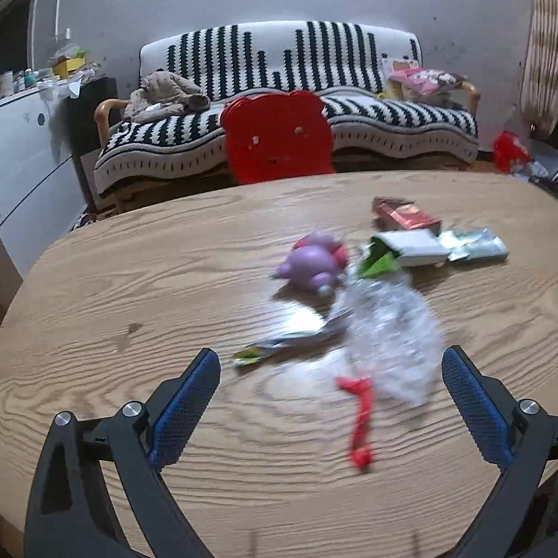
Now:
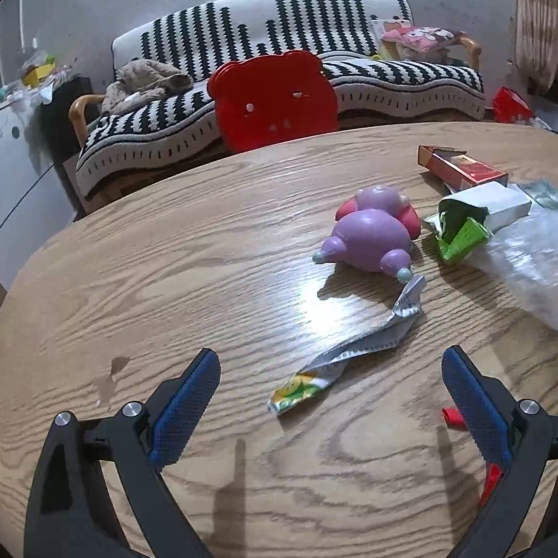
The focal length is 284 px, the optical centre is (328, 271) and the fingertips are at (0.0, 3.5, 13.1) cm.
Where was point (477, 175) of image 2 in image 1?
[411, 222]
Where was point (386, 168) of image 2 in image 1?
[347, 213]
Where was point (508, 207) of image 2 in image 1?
[418, 254]
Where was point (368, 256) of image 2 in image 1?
[304, 277]
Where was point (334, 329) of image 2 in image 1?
[280, 320]
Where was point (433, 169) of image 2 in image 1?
[382, 216]
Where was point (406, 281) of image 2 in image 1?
[329, 294]
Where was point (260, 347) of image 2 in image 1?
[231, 325]
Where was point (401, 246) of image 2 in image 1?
[327, 271]
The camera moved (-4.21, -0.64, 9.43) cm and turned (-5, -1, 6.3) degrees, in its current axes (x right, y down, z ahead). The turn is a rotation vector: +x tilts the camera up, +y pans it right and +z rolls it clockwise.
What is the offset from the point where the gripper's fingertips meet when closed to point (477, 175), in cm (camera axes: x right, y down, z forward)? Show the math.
In image 1: (411, 222)
Lens distortion: too large to triangulate
Depth ≈ 22.4 cm
Right of the camera ≈ 13.7 cm
Down from the camera ≈ -8.8 cm
Offset = (right, down, depth) − fingertips = (13.7, -8.8, 22.4) − (0.0, 3.5, 13.1) = (13.7, -12.3, 9.3) cm
Would the fingertips close on that exact spot? no
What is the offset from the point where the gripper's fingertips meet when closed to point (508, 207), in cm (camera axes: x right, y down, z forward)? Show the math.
In image 1: (418, 254)
Lens distortion: too large to triangulate
Depth ≈ 17.5 cm
Right of the camera ≈ 13.3 cm
Down from the camera ≈ -4.7 cm
Offset = (right, down, depth) − fingertips = (13.3, -4.7, 17.5) − (0.0, 3.5, 13.1) = (13.3, -8.2, 4.4) cm
Would the fingertips close on that exact spot? no
